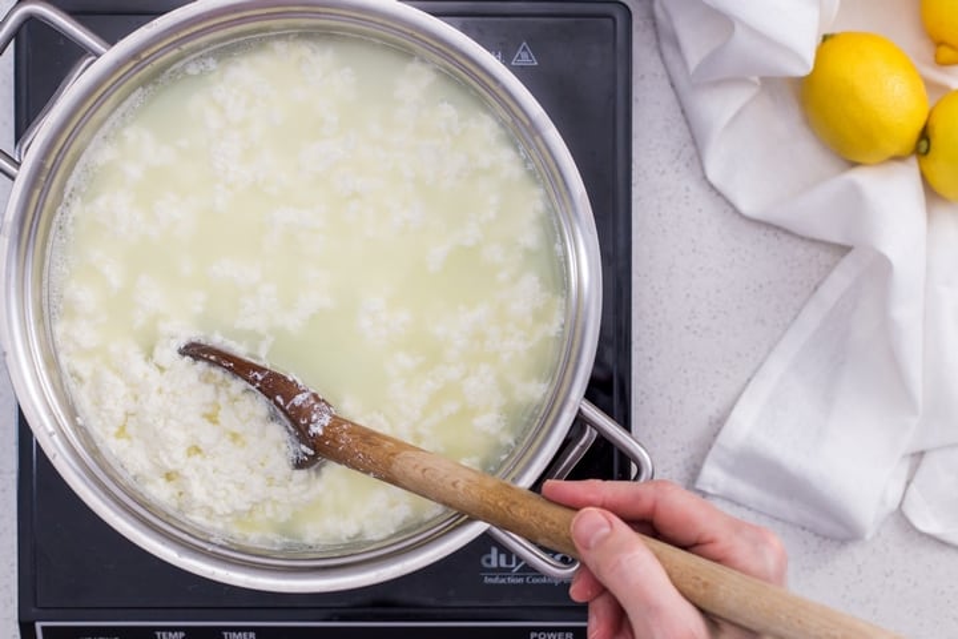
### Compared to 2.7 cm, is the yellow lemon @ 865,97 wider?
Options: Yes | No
Yes

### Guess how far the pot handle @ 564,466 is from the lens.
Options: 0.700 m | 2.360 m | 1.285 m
0.700 m

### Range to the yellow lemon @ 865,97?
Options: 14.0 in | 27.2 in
27.2 in

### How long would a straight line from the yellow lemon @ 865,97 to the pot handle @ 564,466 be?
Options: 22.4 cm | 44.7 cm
22.4 cm

